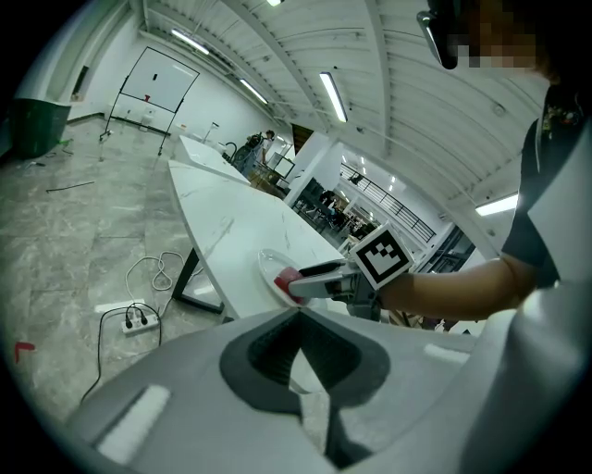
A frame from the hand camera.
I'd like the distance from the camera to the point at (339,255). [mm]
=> 747 mm
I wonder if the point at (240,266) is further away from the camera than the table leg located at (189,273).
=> Nope
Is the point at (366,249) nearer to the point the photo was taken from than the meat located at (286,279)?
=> Yep
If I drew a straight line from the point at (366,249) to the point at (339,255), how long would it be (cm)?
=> 59.7 cm
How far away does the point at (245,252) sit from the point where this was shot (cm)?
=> 27.1 cm
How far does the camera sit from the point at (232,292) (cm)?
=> 18.0 cm
